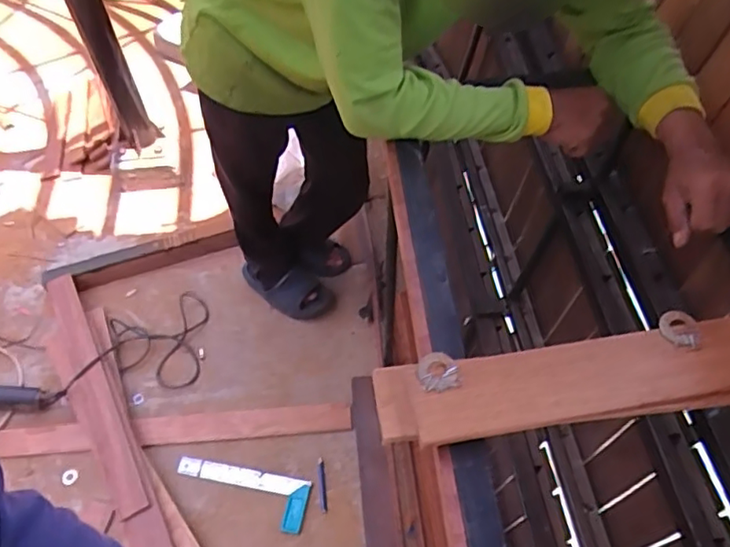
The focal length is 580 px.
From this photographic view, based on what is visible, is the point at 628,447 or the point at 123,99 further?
the point at 123,99

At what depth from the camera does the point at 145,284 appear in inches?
61.39

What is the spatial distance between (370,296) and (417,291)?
3.104 ft

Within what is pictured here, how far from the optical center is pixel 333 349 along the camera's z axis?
1477 mm

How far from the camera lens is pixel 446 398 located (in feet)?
1.600

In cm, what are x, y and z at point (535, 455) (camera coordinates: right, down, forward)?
(30.7, 32.8, 105.2)

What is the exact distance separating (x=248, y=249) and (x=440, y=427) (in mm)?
1059

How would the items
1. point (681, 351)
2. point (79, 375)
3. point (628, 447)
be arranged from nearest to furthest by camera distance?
point (681, 351)
point (628, 447)
point (79, 375)

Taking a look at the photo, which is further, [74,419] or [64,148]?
[64,148]

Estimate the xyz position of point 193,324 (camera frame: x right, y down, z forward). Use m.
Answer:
(-0.450, 0.136, 1.537)

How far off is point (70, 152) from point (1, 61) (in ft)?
2.054

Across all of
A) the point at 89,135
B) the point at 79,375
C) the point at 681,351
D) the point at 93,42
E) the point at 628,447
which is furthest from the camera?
the point at 89,135

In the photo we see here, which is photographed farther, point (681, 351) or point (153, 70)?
point (153, 70)

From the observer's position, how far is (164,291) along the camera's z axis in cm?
155.5

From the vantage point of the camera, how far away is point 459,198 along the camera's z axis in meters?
1.500

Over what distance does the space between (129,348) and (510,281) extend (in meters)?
0.933

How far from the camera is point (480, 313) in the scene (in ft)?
4.055

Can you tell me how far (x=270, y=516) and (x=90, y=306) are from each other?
0.745m

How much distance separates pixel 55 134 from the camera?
1.922 m

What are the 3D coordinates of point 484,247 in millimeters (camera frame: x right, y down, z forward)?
(277, -59, 1356)

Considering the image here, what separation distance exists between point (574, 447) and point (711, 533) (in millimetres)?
356

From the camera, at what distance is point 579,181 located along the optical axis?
1.009m

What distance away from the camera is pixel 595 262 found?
938mm
